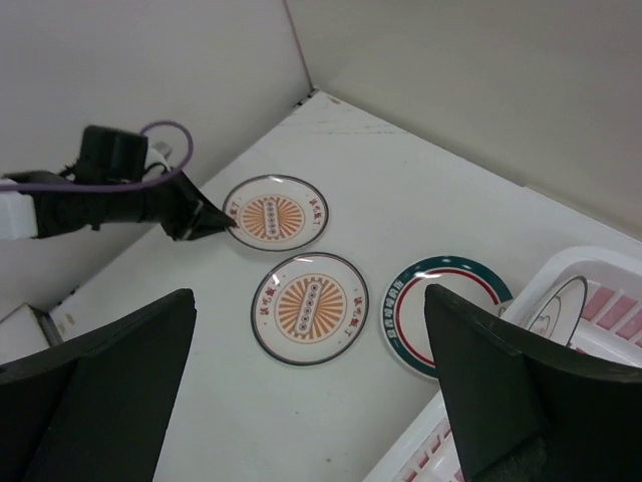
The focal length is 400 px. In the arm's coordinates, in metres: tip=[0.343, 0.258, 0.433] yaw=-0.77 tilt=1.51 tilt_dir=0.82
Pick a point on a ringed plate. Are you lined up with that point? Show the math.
Ringed plate: pixel (557, 306)
Spot straight below the gripper: (394, 457)
Gap right in the image ≈ 0.189 m
Gap up in the image ≈ 0.115 m
Image right, in the arm's axes = (cos(yaw), sin(yaw)) = (cos(-0.77), sin(-0.77)) = (0.718, -0.696)
Image up, in the arm's axes = (-sin(yaw), cos(yaw)) = (0.696, 0.718)
Move = gap right × image right + gap up × image up = 0.189 × (0.718, -0.696) + 0.115 × (0.696, 0.718) = (0.216, -0.049) m
Goal = tip + move = (0.343, 0.258) + (0.216, -0.049) = (0.559, 0.209) m
Length of the move = √(0.216² + (-0.049)²) = 0.221 m
Lined up (within 0.02 m)? 0.221 ≥ 0.02, so no
